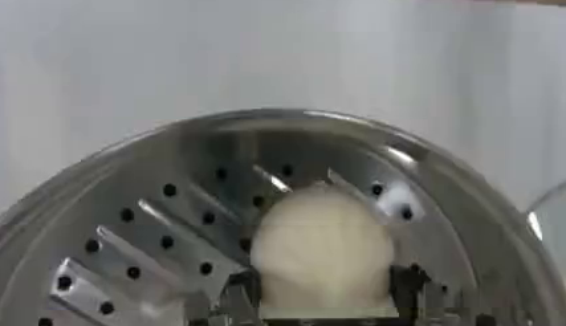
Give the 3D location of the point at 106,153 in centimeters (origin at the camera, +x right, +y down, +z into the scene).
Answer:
(-6.0, -0.3, 15.1)

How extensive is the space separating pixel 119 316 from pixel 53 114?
0.648 feet

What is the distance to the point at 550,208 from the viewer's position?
0.44 metres

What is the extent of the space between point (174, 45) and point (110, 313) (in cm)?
22.4

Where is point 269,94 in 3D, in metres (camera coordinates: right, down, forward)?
(-0.011, -0.060, 0.384)

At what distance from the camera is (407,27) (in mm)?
405

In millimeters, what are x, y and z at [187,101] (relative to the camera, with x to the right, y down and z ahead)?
(-80, -52, 371)

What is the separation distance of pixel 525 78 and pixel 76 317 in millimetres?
442

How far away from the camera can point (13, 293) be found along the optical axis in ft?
0.69

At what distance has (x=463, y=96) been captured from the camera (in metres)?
0.42

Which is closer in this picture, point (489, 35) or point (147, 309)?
point (147, 309)

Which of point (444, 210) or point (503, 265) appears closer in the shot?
point (503, 265)

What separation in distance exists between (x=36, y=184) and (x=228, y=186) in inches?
8.21

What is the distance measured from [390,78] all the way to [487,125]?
114 mm

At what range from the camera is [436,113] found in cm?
41.4

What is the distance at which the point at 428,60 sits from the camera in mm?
411

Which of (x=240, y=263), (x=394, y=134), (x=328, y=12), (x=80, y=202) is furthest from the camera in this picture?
(x=328, y=12)

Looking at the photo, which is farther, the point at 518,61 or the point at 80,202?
the point at 518,61

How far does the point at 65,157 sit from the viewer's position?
35.7 cm

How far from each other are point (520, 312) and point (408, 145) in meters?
0.13

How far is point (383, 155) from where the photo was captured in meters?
0.24

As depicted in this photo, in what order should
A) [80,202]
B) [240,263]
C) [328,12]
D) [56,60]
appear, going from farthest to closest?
[328,12]
[56,60]
[240,263]
[80,202]

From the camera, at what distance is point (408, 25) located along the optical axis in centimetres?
40.5
